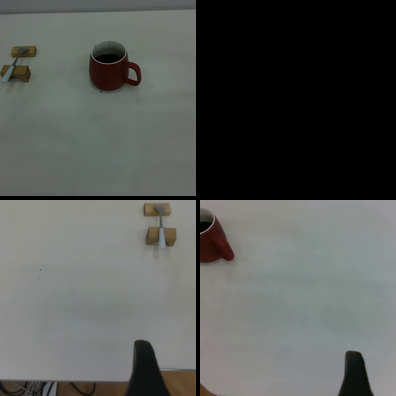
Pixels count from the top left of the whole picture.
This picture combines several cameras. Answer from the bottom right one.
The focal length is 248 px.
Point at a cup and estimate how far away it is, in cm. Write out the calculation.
Location: (202, 241)
Opposite edges: (209, 210), (209, 262)
Size in the image = 262 - 210 = 52 px
Real size ≈ 11.1 cm
Distance = focal length * real size / size in the image = 248 * 11.1 / 52 = 52.9 cm
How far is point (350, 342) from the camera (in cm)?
50.2
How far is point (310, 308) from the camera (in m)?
0.530
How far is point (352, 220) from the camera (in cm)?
65.3
